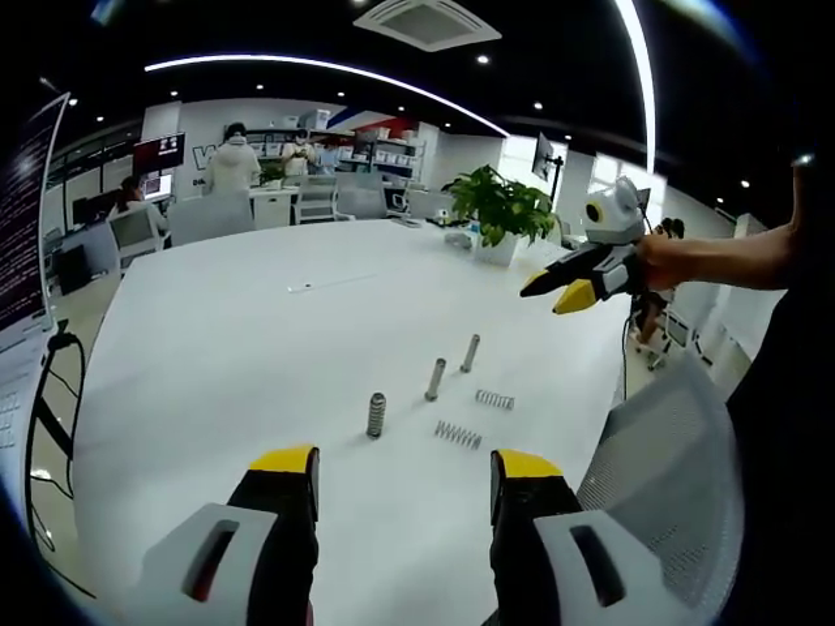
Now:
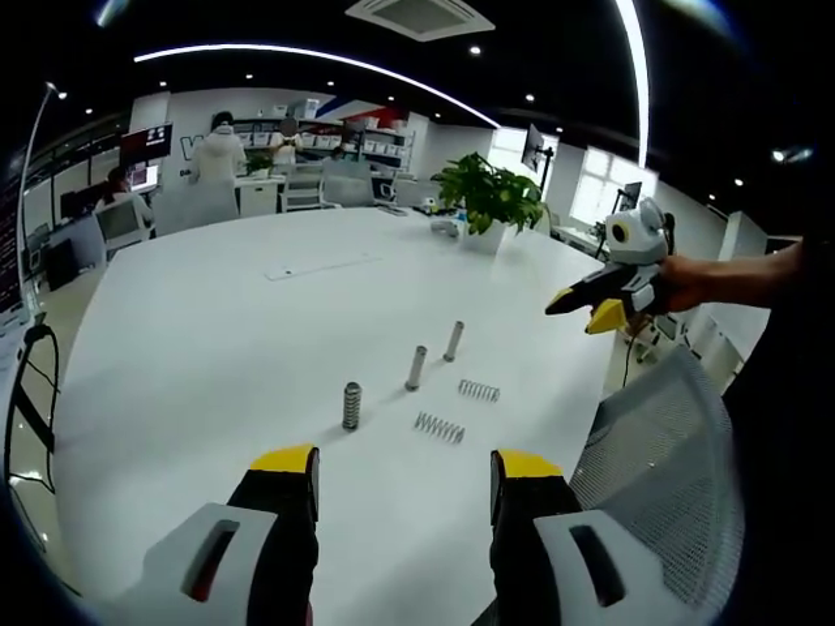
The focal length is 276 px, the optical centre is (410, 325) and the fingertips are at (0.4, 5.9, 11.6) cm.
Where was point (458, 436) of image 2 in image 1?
[475, 443]
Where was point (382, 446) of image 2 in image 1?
[402, 453]
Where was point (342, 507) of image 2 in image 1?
[356, 511]
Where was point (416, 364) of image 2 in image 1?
[436, 375]
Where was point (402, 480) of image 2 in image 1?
[421, 485]
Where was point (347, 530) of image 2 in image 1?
[360, 532]
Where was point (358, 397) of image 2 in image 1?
[383, 406]
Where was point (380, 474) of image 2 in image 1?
[400, 479]
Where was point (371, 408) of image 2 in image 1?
[393, 417]
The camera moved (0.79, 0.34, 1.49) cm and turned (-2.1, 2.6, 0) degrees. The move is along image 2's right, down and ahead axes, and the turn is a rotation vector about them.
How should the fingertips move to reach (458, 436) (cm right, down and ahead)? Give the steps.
Match in image 1: (475, 443)
Lens distortion: small
With the camera's turn undone = (475, 443) rotated by (2.1, -2.6, 0) degrees = (461, 430)
Shift in y = 430 - 436 = -6 px, too small to triangulate
Depth ≈ 27.2 cm
Right of the camera ≈ 5.1 cm
Down from the camera ≈ 11.7 cm
From the fingertips = (right, down, depth) - fingertips = (5.1, 11.7, 27.2) - (0.4, 5.9, 11.6) = (4.7, 5.8, 15.6) cm
Is that point where the fingertips would close? no
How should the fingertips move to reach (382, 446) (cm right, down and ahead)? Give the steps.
Match in image 1: (402, 453)
Lens distortion: small
With the camera's turn undone = (402, 453) rotated by (2.1, -2.6, 0) degrees = (390, 441)
Shift in x = 390 - 382 = 8 px, too small to triangulate
Depth ≈ 24.7 cm
Right of the camera ≈ -2.7 cm
Down from the camera ≈ 11.7 cm
From the fingertips = (right, down, depth) - fingertips = (-2.7, 11.7, 24.7) - (0.4, 5.9, 11.6) = (-3.1, 5.8, 13.1) cm
Is that point where the fingertips would close? no
